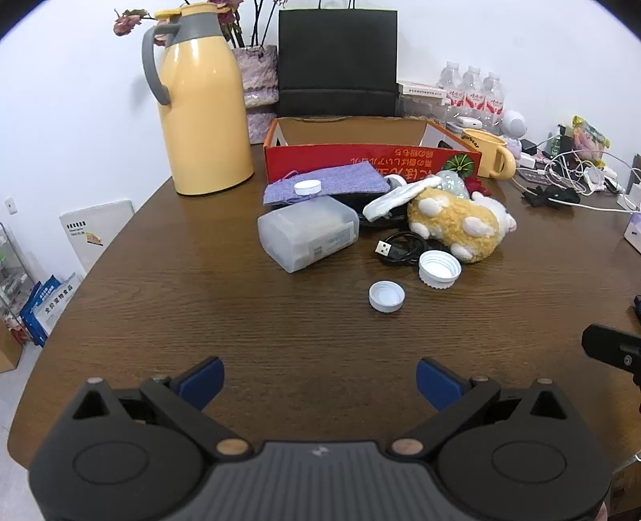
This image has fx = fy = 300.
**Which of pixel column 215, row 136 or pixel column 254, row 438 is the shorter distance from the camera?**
pixel column 254, row 438

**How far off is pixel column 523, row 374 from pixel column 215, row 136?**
~46.0 cm

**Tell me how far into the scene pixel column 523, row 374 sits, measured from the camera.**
~18.8 cm

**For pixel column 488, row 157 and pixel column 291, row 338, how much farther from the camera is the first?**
~22.2 cm

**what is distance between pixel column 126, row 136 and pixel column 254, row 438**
~91.3 cm

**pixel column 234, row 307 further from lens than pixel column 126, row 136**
no

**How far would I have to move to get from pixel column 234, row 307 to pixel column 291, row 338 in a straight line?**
~6.2 cm

